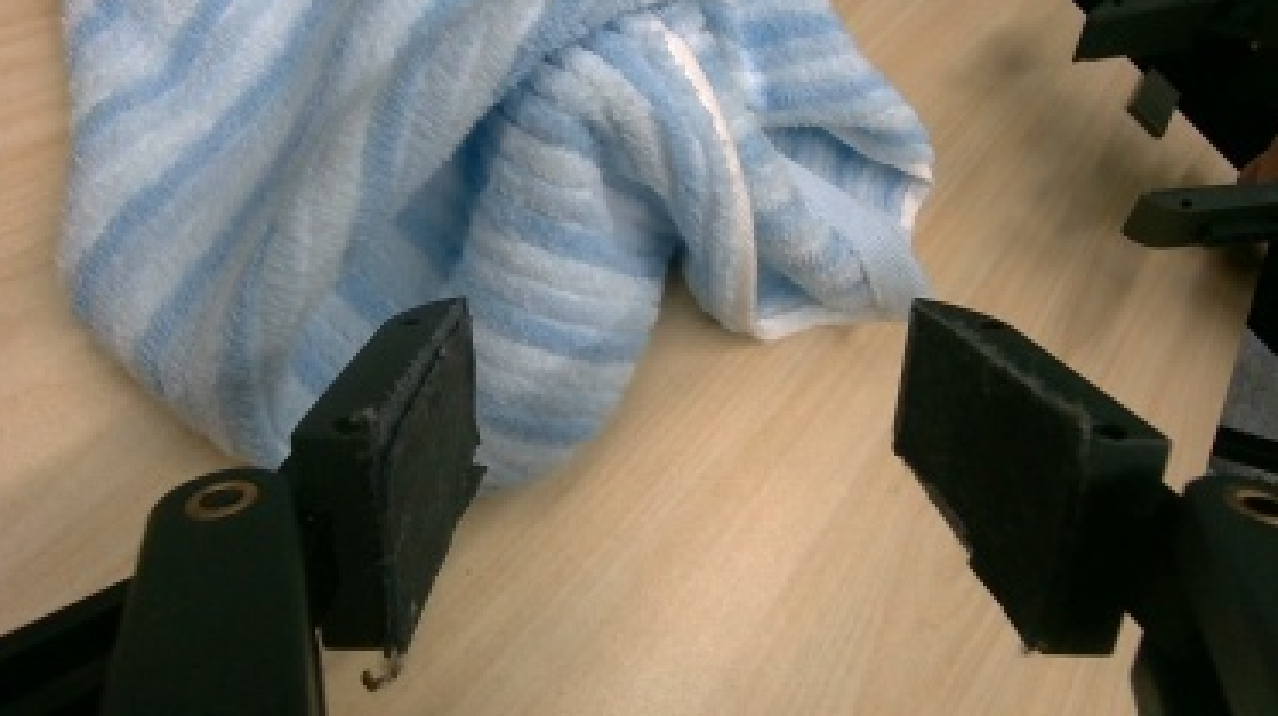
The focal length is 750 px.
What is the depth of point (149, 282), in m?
0.134
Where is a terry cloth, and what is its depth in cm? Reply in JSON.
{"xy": [498, 101], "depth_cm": 14.0}
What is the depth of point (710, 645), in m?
0.167
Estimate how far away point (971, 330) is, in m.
0.089
